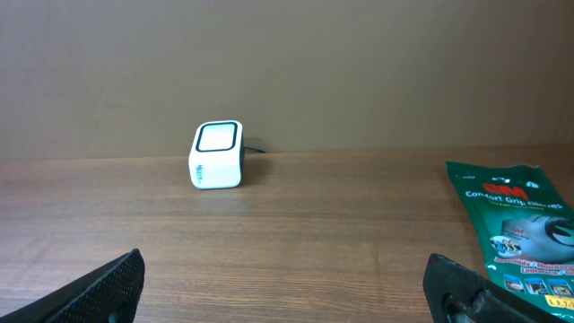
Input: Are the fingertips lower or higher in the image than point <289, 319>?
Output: higher
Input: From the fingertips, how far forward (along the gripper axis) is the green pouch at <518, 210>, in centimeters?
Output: 25.9
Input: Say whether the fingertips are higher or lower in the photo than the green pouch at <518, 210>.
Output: lower
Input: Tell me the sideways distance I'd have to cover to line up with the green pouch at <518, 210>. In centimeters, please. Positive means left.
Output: -31.7
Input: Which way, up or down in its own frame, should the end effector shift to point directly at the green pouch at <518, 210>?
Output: down
